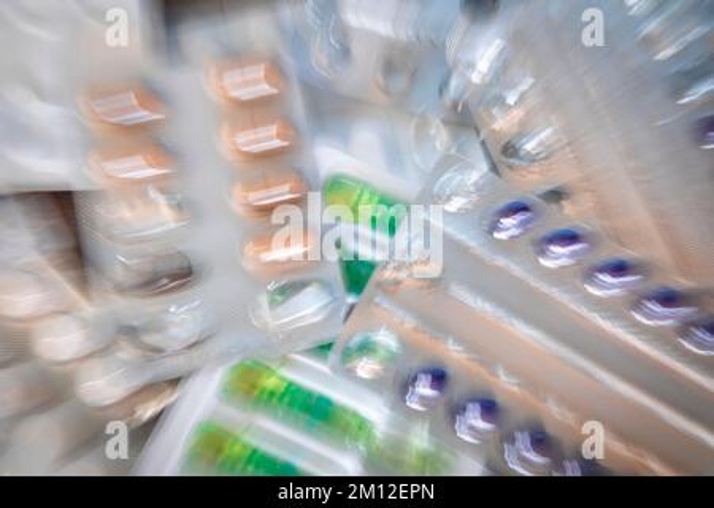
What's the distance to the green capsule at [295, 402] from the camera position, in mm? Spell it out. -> One hundred forty-five millimetres
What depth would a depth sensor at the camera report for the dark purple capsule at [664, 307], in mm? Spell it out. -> One hundred thirty-three millimetres
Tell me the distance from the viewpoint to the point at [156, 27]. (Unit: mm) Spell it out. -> One hundred twelve millimetres
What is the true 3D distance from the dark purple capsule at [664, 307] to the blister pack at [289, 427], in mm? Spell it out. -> Fifty-three millimetres
